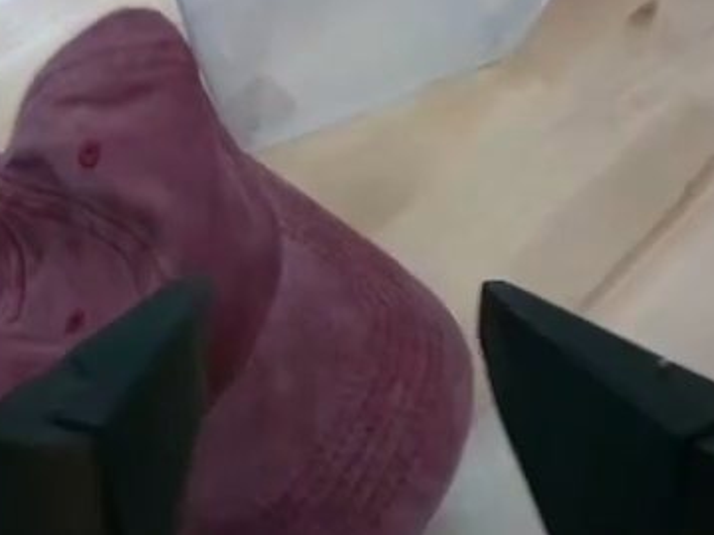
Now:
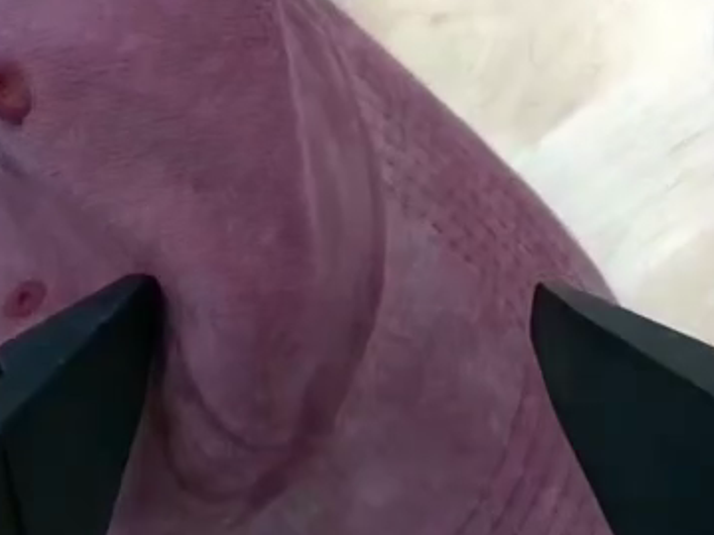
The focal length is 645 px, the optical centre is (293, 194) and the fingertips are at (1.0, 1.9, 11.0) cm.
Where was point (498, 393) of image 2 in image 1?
[357, 327]
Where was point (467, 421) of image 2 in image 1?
[339, 341]
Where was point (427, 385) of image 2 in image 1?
[312, 321]
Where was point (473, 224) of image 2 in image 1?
[338, 250]
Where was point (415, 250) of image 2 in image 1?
[300, 255]
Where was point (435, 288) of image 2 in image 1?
[313, 275]
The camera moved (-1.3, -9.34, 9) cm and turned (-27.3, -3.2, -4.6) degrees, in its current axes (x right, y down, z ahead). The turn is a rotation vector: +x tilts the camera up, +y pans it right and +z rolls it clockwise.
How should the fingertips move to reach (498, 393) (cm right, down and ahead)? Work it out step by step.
Match in image 1: (357, 327)
Lens distortion: small
Corrected for the turn = (357, 327) rotated by (27.3, 3.2, 4.6) degrees = (397, 20)
Parallax in y = 20 - 393 = -373 px
Pixels from centre = 20 - 194 = -174 px
Depth = (focal length * move down - pixels from centre * move ahead) / parallax = (645 * (-9.34) - (-174) * 9) / (-373) = (-6024.3 - (-1566)) / (-373) = -4458.3 / (-373) = 12.0 cm
Right of the camera = (x - centre x) * depth / focal length = (498 - 293) * 12.0 / 645 = 3.8 cm
Down from the camera = (y - centre y) * depth / focal length = (393 - 194) * 12.0 / 645 = 3.7 cm
From the fingertips = (right, down, depth) - fingertips = (3.8, 3.7, 12.0) - (1.0, 1.9, 11.0) = (2.8, 1.8, 1.0) cm
Between the fingers? no
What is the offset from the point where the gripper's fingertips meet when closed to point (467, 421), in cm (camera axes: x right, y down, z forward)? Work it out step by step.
Match in image 1: (339, 341)
Lens distortion: small
Corrected for the turn = (339, 341) rotated by (27.3, 3.2, 4.6) degrees = (377, 33)
Parallax in y = 33 - 421 = -388 px
Pixels from centre = 33 - 194 = -161 px
Depth = (focal length * move down - pixels from centre * move ahead) / parallax = (645 * (-9.34) - (-161) * 9) / (-388) = (-6024.3 - (-1449)) / (-388) = -4575.3 / (-388) = 11.8 cm
Right of the camera = (x - centre x) * depth / focal length = (467 - 293) * 11.8 / 645 = 3.2 cm
Down from the camera = (y - centre y) * depth / focal length = (421 - 194) * 11.8 / 645 = 4.2 cm
From the fingertips = (right, down, depth) - fingertips = (3.2, 4.2, 11.8) - (1.0, 1.9, 11.0) = (2.2, 2.3, 0.8) cm
Between the fingers? no
